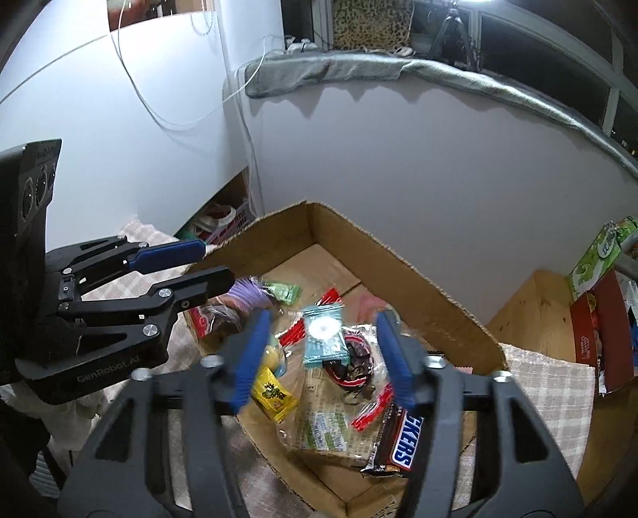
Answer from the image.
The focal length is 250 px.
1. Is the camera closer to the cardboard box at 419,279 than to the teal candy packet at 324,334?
No
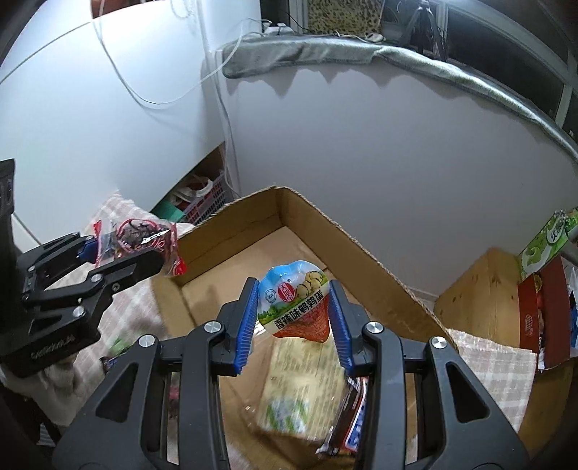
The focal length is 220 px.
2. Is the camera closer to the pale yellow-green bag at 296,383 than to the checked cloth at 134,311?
Yes
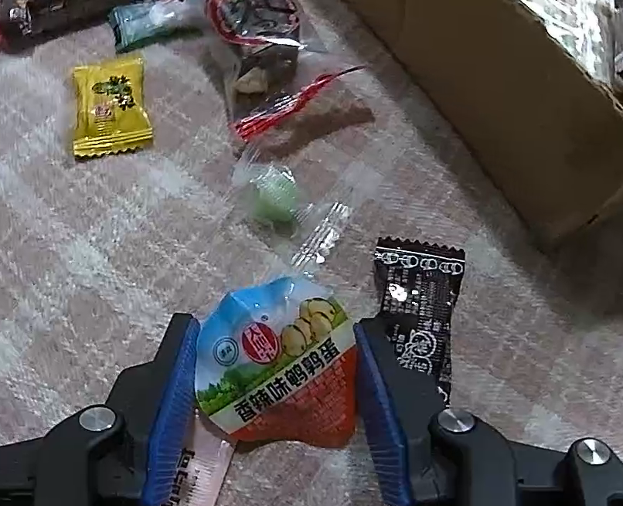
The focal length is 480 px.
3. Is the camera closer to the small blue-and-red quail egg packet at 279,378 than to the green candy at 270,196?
Yes
